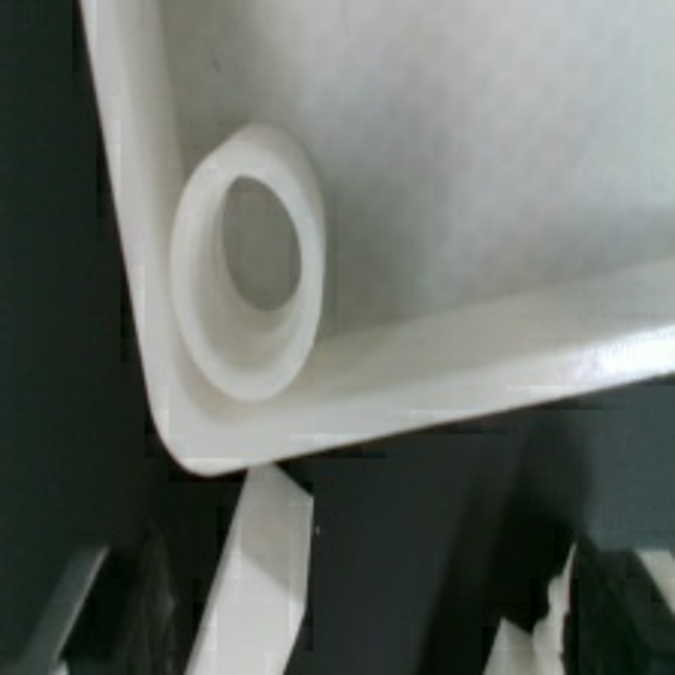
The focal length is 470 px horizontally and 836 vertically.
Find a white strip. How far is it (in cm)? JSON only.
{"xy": [272, 574], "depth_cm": 12.4}
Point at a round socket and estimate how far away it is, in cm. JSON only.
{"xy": [248, 266], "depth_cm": 13.1}
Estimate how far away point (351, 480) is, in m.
0.15
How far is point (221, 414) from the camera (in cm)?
11.1
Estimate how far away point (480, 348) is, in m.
0.12
